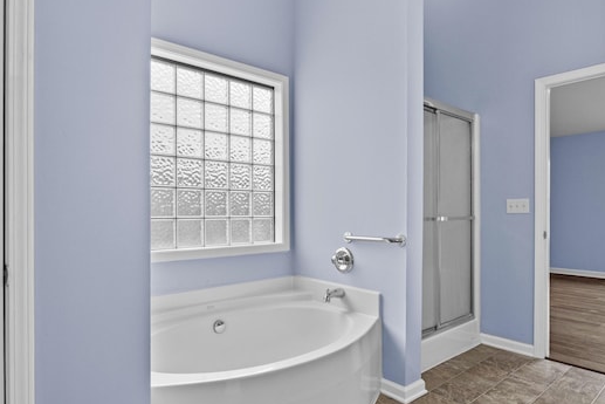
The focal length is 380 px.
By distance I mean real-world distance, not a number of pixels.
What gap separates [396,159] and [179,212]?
4.41 ft

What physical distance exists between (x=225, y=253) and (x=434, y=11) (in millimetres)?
2788

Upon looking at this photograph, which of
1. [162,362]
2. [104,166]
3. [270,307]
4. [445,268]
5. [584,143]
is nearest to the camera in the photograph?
[104,166]

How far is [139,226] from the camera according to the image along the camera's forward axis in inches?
41.9

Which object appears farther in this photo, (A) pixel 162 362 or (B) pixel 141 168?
(A) pixel 162 362

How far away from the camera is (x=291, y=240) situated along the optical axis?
9.30ft

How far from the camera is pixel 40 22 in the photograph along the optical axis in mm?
919

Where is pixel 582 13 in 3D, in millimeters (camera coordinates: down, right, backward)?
(-1261, 1873, -2735)

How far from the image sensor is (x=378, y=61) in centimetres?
230

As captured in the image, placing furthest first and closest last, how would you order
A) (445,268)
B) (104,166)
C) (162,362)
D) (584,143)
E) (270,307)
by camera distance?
(584,143), (445,268), (270,307), (162,362), (104,166)

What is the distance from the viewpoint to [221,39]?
249 cm

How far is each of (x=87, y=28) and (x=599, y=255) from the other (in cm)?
746

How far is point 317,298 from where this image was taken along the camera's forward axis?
101 inches

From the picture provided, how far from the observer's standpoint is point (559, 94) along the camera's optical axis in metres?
4.73

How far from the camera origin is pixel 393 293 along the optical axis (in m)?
2.18

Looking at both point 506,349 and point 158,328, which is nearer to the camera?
point 158,328

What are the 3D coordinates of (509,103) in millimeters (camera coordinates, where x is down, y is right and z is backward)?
(-745, 1574, -3044)

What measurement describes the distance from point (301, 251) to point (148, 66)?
74.6 inches

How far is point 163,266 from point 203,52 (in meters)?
1.33

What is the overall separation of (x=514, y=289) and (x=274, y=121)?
2227mm

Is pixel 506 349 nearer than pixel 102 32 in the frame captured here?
No

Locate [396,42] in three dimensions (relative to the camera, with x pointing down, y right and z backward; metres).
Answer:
(-0.89, 0.52, -2.21)

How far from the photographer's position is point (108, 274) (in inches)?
39.5
